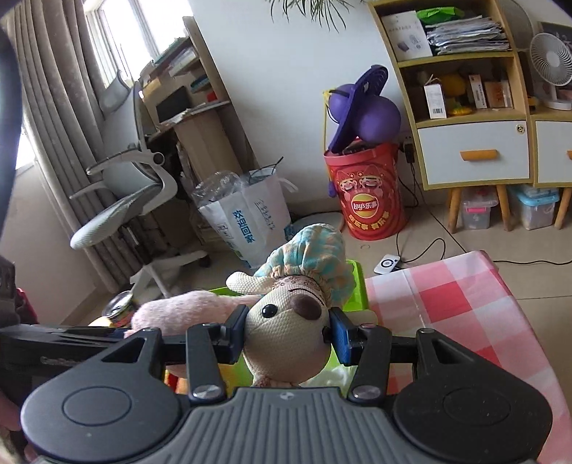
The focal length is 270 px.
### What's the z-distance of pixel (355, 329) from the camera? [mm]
93 millimeters from the camera.

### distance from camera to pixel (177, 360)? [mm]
Approximately 84 millimeters.

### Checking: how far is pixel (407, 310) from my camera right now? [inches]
Depth: 11.5 inches.

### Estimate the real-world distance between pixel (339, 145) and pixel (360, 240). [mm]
Roughly 374 millimeters in a straight line.

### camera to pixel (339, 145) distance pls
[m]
Approximately 0.867 meters.

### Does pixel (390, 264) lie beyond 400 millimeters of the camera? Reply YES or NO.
YES.

